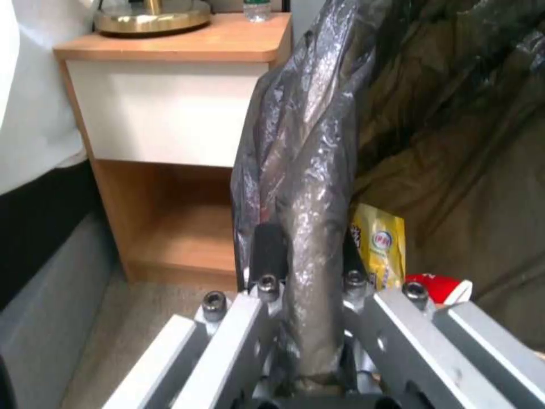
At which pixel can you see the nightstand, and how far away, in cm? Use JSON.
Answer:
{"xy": [170, 102], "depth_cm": 46.3}

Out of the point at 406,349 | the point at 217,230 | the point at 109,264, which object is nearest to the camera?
the point at 406,349

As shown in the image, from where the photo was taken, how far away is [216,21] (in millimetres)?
580

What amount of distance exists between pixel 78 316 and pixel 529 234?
64.7cm

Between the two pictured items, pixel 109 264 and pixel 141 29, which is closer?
pixel 141 29

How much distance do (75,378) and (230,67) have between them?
52.0cm

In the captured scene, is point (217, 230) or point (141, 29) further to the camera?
point (217, 230)

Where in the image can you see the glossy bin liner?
(310, 148)

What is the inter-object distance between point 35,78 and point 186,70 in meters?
0.220

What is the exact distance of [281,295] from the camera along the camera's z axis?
0.102m

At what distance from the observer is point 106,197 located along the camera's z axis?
59.4 cm

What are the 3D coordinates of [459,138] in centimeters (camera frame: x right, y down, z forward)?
(14.7, -4.0, 21.5)

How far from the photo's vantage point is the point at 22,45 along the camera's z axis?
1.283 feet

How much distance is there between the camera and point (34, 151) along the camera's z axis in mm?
410

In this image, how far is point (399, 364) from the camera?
79 millimetres

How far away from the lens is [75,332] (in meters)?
0.503

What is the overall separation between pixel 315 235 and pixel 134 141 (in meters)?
0.507

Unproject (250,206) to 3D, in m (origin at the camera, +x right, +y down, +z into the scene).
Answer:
(-0.011, 0.000, 0.149)

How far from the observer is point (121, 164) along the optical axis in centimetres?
62.5
